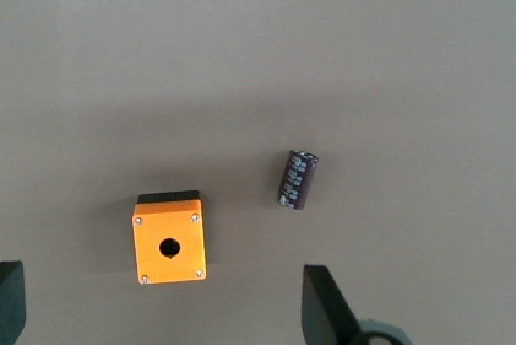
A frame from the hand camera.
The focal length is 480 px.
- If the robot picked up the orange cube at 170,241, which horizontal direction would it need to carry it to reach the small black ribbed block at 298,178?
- Right
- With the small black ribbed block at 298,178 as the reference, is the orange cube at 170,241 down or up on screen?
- Down
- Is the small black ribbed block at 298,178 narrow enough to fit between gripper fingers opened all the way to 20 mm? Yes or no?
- No
